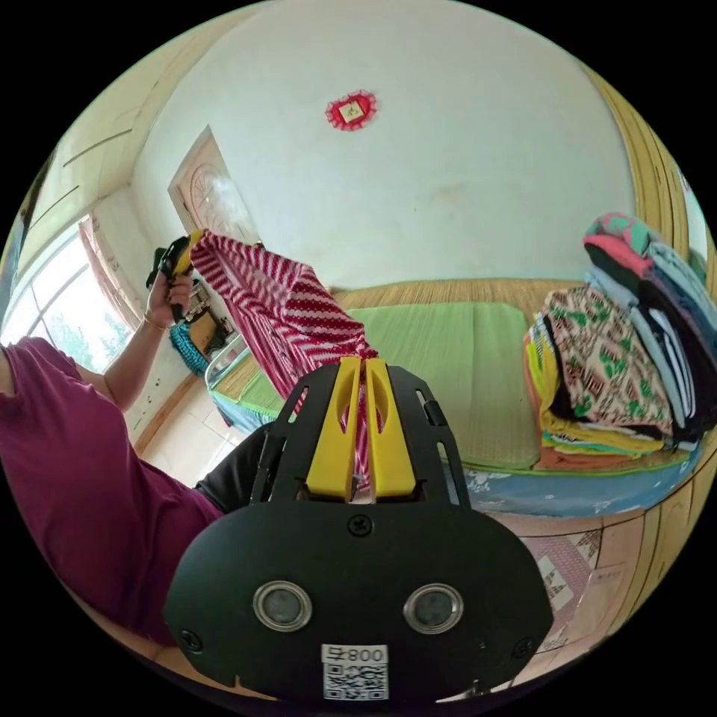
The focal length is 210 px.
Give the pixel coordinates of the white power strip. not visible
Point to a green mat, then give the depth in m. (449,351), 0.90 meters
Estimate the camera's range to pixel (509,364). 0.73 meters
